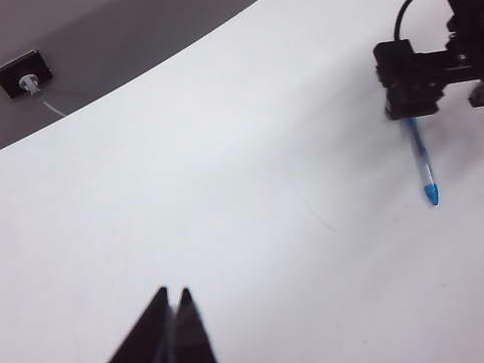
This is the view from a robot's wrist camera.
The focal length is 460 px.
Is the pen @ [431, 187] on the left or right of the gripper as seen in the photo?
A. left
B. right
B.
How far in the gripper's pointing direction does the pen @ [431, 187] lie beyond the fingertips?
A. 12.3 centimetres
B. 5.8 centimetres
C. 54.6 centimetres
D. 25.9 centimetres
D.
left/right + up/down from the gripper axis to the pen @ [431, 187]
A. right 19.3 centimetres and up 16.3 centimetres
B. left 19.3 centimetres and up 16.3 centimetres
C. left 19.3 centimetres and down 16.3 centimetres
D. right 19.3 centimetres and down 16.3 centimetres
D.
